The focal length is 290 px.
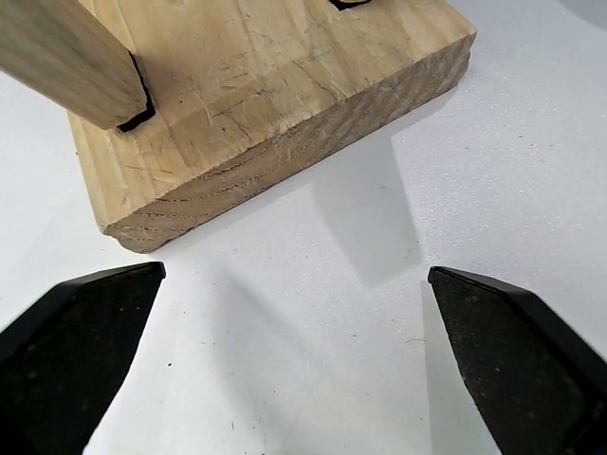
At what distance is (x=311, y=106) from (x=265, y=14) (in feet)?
0.16

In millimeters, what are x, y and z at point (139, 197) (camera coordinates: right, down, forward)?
(-60, -19, 105)

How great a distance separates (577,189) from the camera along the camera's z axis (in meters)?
0.11

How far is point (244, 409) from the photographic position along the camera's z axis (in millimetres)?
109

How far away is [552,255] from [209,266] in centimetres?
13.4

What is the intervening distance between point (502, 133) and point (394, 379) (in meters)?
0.11

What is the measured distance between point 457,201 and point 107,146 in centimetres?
13.9

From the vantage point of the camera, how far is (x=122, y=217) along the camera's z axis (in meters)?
0.10

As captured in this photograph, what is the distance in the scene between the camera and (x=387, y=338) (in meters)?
0.11

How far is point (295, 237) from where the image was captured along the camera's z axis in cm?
12.3

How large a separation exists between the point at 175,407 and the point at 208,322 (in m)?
0.03

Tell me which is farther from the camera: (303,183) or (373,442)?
(303,183)

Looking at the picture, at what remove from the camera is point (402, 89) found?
112mm

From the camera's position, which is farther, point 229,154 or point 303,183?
point 303,183

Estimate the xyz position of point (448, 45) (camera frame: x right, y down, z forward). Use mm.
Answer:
(52, -73, 104)

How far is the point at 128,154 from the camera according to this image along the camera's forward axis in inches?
4.34

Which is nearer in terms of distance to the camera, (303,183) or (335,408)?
(335,408)

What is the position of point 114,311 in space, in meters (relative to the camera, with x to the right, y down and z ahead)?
(-0.049, 0.016, 0.075)

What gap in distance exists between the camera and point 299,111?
0.337 feet

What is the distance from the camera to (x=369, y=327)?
10.9cm

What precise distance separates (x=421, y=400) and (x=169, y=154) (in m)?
0.13
